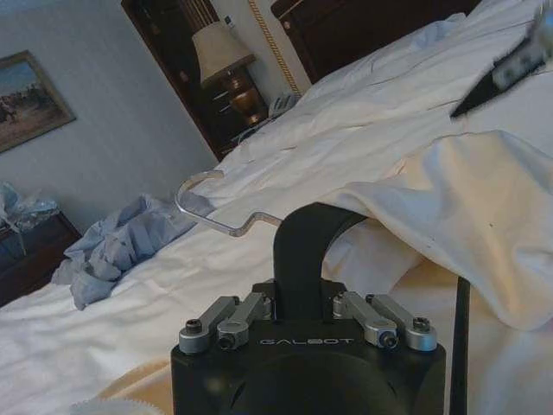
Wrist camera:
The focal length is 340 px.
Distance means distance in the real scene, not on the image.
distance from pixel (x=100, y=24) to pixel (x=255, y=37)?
About 1729 mm apart.
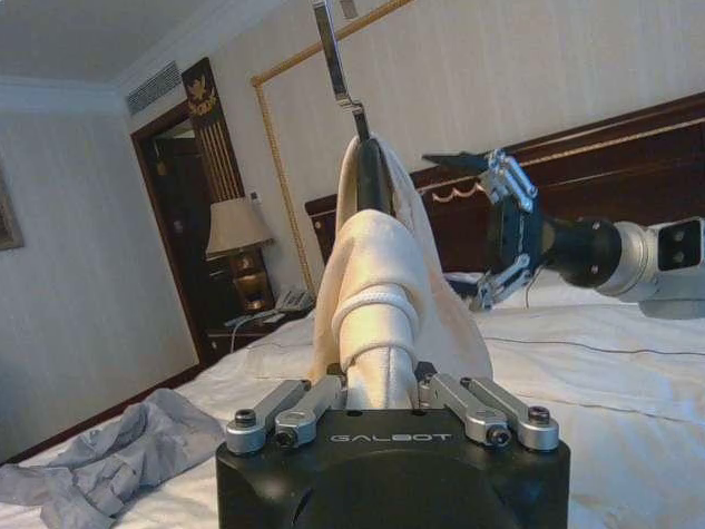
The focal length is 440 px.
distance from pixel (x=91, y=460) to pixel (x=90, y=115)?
About 3212 mm apart.
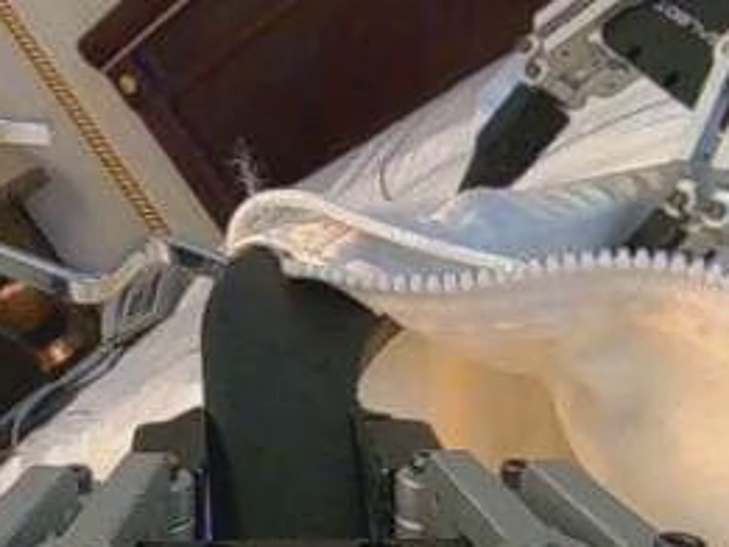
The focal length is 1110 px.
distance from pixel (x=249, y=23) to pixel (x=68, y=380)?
About 872 mm apart.
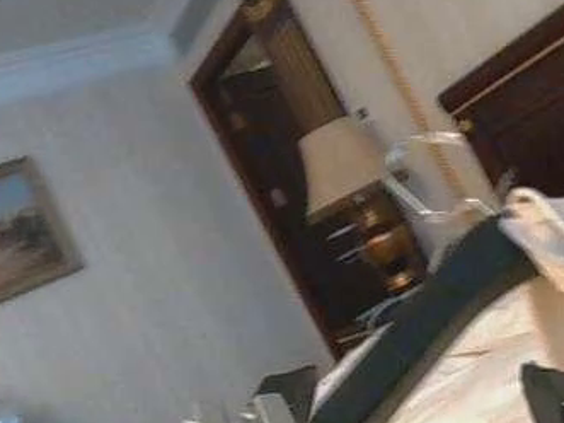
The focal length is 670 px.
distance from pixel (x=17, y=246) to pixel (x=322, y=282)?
About 1530 mm apart.
